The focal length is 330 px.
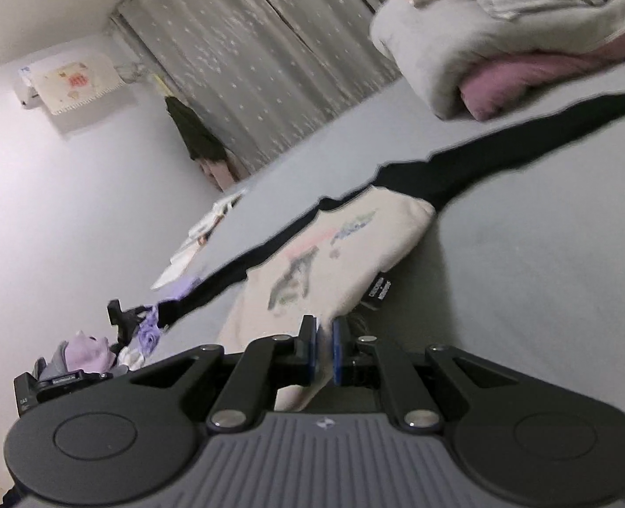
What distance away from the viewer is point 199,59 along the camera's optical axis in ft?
7.618

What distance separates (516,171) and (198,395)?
386 millimetres

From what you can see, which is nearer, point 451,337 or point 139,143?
point 451,337

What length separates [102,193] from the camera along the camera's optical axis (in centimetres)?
193.3

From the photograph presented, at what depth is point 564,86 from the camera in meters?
0.355

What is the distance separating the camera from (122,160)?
6.951 feet

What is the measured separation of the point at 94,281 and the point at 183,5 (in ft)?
7.503

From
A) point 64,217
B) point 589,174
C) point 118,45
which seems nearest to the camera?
point 589,174

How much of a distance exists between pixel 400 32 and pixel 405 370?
2.423 ft

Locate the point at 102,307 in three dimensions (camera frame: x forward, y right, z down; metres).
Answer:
(1.719, -1.307, 0.335)

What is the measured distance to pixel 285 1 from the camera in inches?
74.84

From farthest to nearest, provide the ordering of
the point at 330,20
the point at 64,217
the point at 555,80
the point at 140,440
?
1. the point at 330,20
2. the point at 64,217
3. the point at 555,80
4. the point at 140,440

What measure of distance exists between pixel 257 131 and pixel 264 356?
280.5 cm

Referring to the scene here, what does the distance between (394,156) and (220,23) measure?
2.396 m

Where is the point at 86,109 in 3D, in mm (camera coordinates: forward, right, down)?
(1928, -1776, -1097)

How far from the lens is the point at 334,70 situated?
2.171 m

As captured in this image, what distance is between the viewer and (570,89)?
34.0 cm

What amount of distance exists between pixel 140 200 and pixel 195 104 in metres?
1.053

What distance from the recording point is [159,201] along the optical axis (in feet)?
7.563

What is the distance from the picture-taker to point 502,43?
1.228 feet

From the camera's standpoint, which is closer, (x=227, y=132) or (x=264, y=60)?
(x=264, y=60)

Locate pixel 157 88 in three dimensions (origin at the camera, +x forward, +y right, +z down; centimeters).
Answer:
(253.6, -146.9, -152.5)

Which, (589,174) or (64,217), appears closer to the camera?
(589,174)
